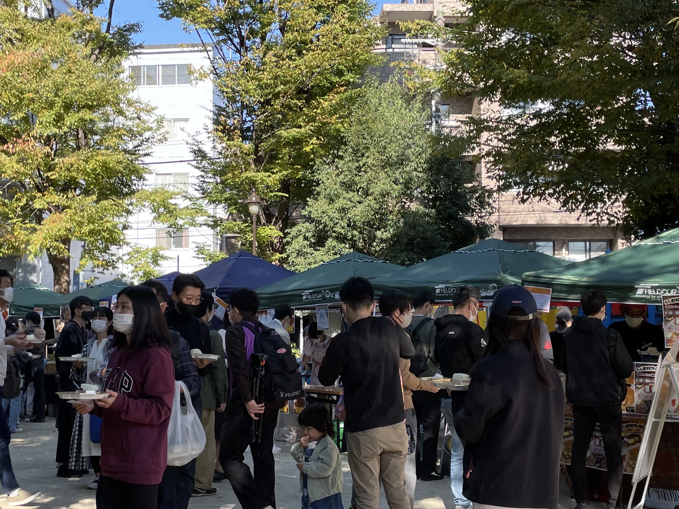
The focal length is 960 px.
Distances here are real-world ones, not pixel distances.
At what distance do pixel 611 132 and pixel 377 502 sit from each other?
1323 centimetres

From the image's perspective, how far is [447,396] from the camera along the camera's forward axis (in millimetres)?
10053

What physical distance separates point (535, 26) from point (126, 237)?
20.8m

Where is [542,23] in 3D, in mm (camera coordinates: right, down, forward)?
(3775, -4286, 18029)

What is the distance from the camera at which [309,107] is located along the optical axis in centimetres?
2834

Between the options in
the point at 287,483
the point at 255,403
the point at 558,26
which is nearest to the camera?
the point at 255,403

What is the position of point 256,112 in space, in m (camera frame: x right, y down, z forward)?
(-2.52, -4.28, 28.86)

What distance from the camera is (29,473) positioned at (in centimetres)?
1064

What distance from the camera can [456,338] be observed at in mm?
9046

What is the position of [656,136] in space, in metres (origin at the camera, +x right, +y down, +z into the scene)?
(5.76, -2.14, 17.60)

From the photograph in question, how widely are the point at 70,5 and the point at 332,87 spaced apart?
9435mm

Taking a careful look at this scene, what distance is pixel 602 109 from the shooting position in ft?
58.0

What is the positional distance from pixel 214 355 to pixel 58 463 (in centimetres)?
353

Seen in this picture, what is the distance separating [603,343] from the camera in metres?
8.66

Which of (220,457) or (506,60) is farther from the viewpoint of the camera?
(506,60)

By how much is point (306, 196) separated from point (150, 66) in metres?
13.8

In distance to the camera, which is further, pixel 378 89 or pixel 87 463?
pixel 378 89

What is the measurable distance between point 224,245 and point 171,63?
34.1 feet

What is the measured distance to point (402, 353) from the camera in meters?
6.27

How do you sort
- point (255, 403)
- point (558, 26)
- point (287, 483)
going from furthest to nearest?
1. point (558, 26)
2. point (287, 483)
3. point (255, 403)

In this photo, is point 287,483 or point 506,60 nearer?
point 287,483

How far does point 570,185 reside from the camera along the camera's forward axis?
1869 centimetres

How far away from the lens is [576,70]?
15.9 m
